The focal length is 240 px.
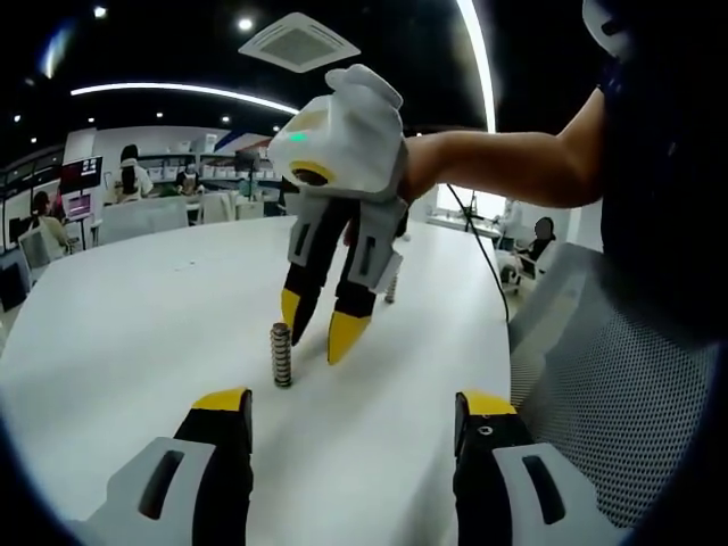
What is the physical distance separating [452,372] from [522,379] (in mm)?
110

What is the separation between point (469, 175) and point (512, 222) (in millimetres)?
4071

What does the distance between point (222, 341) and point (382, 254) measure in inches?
7.58

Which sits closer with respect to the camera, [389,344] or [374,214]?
[374,214]

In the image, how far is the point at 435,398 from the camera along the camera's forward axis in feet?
0.616

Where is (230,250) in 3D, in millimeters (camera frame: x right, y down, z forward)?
(-334, -78, 556)

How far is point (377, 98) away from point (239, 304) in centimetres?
30.2

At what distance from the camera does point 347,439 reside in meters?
0.142

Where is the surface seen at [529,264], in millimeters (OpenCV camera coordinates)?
(2385, -232, 2776)

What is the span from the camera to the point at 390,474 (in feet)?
0.383

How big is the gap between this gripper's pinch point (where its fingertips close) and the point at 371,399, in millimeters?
79

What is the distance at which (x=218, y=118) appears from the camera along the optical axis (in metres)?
3.334

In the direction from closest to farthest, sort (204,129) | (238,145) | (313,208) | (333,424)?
(333,424), (313,208), (204,129), (238,145)

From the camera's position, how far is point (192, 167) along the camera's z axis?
10.766 feet

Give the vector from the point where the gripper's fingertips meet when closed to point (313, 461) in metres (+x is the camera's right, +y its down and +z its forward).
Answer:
(-0.033, 0.058, 0.006)

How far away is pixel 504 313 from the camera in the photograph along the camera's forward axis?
0.376 m

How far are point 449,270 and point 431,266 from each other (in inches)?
2.00

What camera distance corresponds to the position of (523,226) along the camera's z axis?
11.003 feet

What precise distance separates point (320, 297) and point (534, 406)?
31.8cm

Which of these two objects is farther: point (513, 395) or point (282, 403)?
point (513, 395)

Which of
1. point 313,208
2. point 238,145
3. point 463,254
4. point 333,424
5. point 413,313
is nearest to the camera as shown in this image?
point 333,424

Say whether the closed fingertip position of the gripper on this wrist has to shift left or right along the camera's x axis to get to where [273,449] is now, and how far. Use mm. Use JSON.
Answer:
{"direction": "left", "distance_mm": 61}

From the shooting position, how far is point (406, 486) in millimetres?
108

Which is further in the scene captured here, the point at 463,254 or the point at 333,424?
the point at 463,254

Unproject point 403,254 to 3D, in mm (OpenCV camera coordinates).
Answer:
(129, -79, 706)

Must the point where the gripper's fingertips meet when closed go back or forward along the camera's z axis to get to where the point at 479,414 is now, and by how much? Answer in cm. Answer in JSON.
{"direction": "back", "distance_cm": 3.6}

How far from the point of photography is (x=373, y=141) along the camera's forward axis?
0.116 metres
